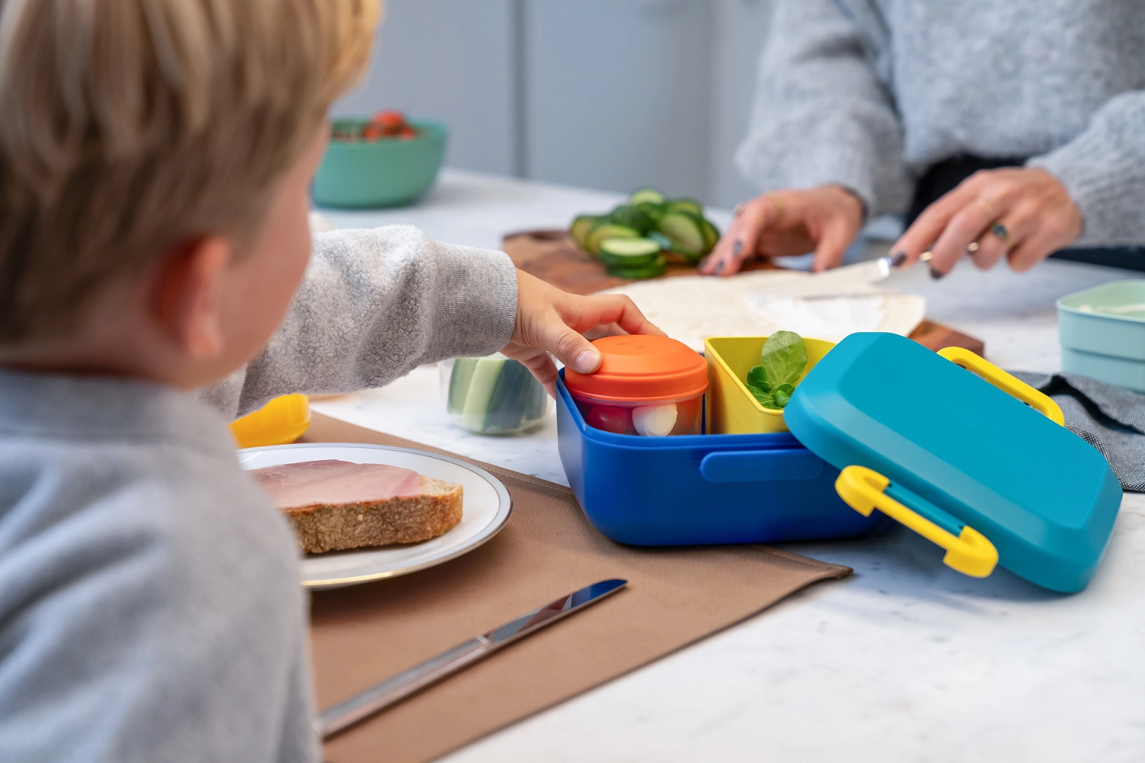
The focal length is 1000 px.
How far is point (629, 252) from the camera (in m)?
1.485
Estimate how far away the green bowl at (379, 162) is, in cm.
193.1
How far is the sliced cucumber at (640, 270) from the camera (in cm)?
148.6
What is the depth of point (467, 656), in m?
0.550
